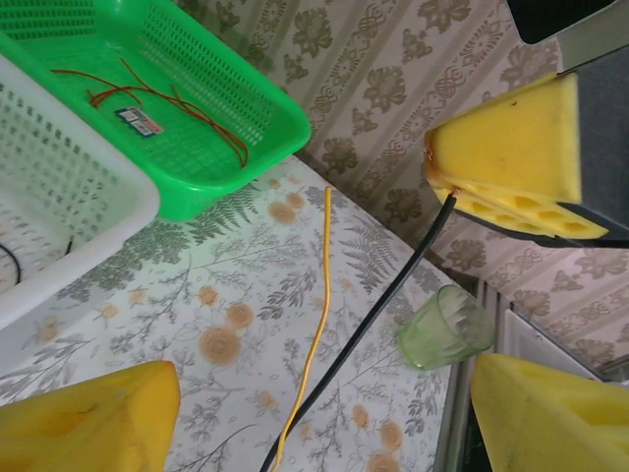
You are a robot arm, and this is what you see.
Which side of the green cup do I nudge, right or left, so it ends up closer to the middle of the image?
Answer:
Right.
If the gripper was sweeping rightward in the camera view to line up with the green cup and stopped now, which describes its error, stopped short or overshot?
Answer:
Stopped short.
